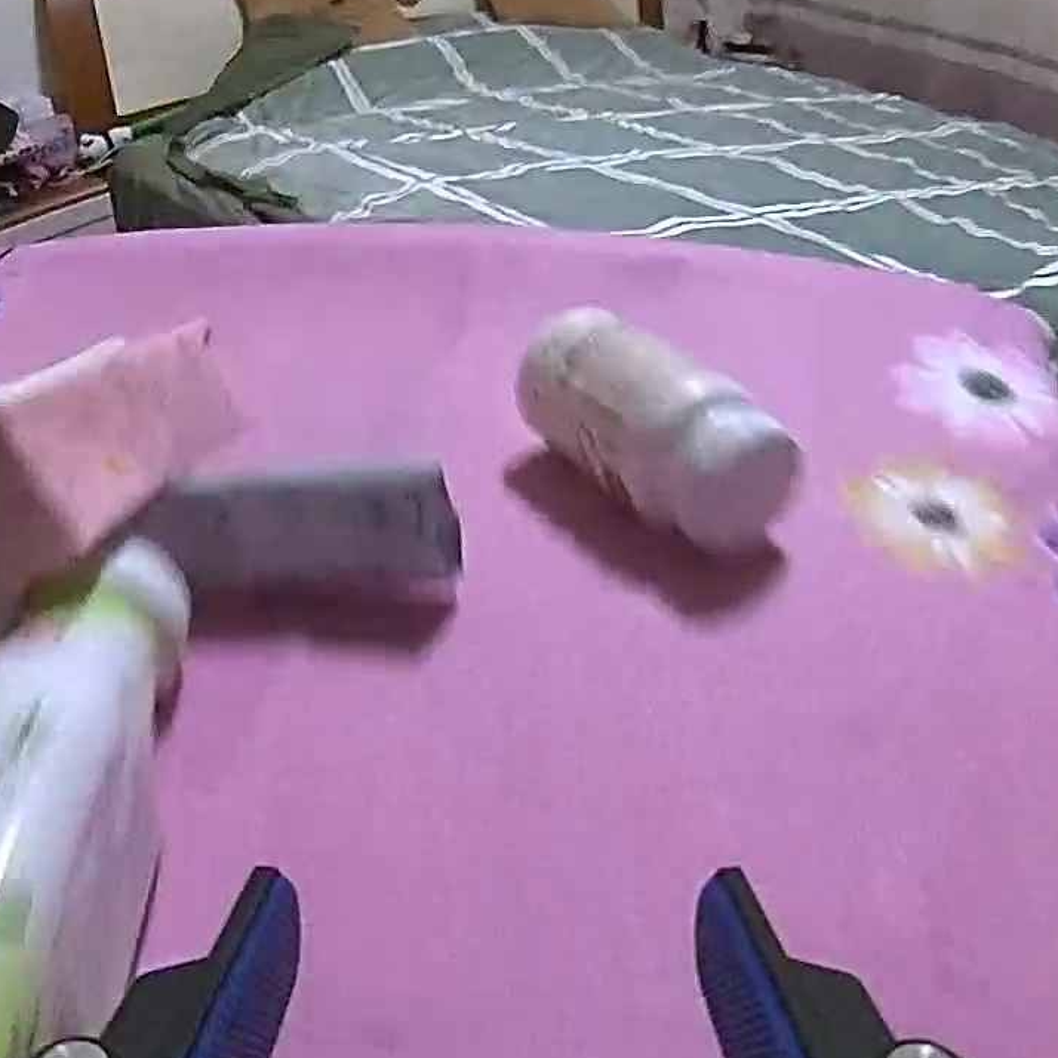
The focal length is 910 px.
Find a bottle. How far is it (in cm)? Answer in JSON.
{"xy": [655, 426], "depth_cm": 23.5}
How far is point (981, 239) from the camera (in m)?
0.975
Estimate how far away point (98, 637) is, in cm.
17.8
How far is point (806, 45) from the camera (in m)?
2.624
